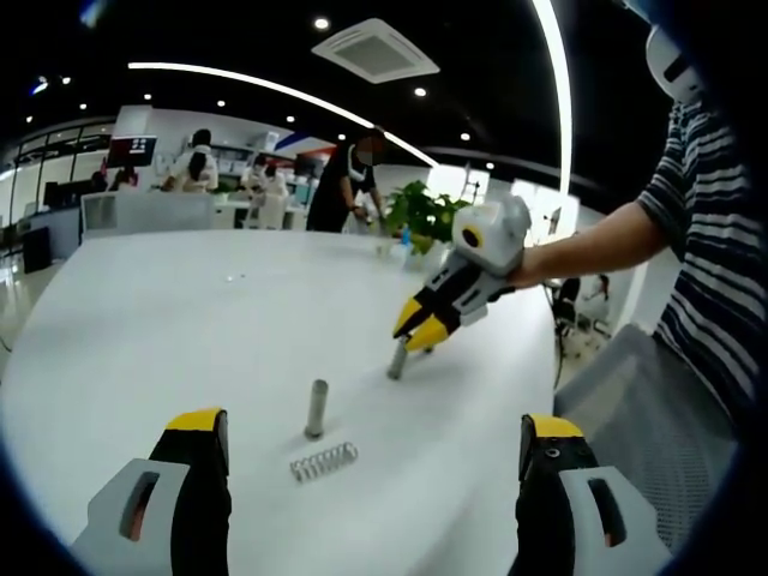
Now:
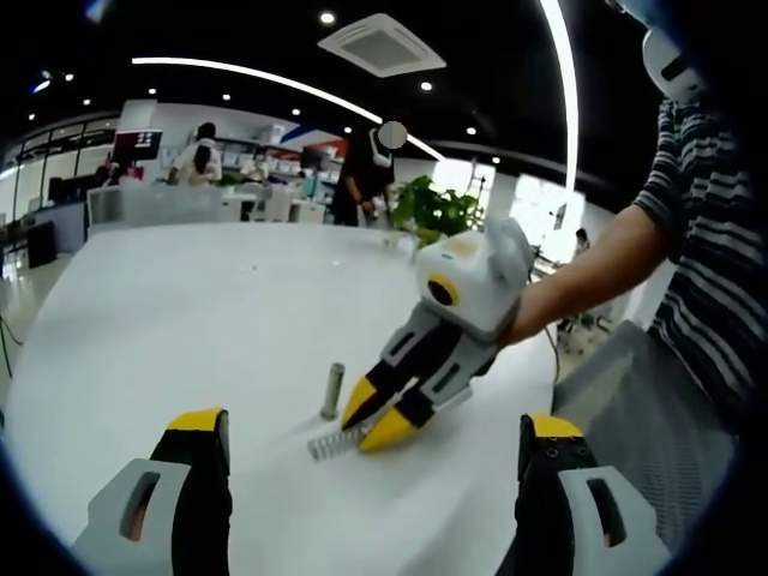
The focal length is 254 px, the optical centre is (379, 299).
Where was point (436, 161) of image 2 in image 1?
[429, 167]
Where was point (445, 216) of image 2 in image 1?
[439, 221]
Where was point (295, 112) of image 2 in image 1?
[290, 119]
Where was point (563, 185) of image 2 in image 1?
[557, 189]
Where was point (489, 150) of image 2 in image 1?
[482, 156]
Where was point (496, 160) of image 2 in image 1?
[490, 165]
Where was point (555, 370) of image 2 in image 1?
[554, 378]
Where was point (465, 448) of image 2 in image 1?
[461, 466]
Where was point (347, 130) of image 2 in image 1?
[341, 137]
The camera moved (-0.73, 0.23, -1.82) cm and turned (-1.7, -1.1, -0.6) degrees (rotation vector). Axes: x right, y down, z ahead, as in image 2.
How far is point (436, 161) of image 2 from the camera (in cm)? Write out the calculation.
Match in image 1: (429, 167)
Lens distortion: too large to triangulate
Estimated depth ~ 454.9 cm
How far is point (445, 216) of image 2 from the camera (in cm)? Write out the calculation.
Match in image 1: (439, 221)
Lens distortion: small
Corrected for the turn = (439, 221) rotated by (1.7, 1.1, 0.6) degrees = (446, 213)
Disparity in y = 213 - 216 = -3 px, too small to triangulate
Estimated depth ~ 84.3 cm
